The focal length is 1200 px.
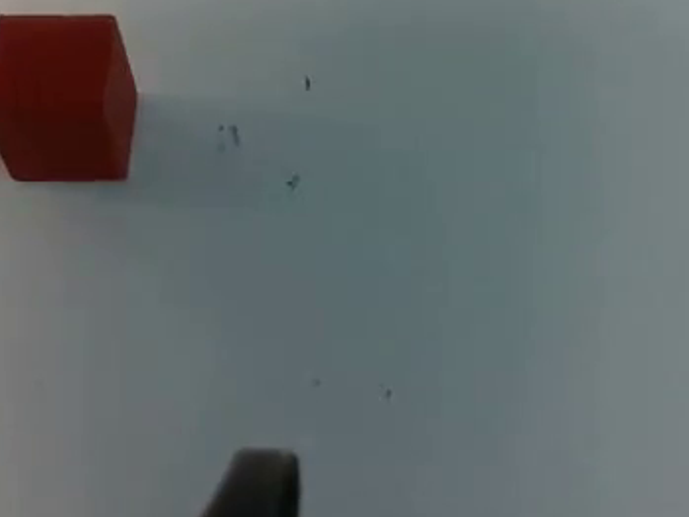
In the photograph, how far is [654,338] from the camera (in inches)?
18.32

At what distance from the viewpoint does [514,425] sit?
448mm

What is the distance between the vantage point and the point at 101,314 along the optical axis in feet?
1.576

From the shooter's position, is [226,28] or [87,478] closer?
[87,478]

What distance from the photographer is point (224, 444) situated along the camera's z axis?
44.8cm

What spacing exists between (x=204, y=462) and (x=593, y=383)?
148mm

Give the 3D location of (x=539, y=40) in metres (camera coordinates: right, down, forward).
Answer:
(0.090, -0.101, 0.551)

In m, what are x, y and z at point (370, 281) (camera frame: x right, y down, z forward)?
(0.010, 0.009, 0.484)

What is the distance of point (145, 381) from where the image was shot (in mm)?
463

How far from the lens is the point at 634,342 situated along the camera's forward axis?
0.464m

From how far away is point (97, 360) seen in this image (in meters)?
0.469

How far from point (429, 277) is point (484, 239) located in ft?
0.096

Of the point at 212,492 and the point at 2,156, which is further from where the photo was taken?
the point at 2,156

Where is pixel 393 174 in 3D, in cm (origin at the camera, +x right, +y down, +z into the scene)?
(2.1, -3.6, 51.2)

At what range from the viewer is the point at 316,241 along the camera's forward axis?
0.495 m

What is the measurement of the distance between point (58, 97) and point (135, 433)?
0.446 feet

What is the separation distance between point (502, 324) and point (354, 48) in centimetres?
15.9

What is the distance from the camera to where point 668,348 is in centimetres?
46.2

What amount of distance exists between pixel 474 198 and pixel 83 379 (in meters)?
0.175

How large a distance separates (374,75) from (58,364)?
190 mm
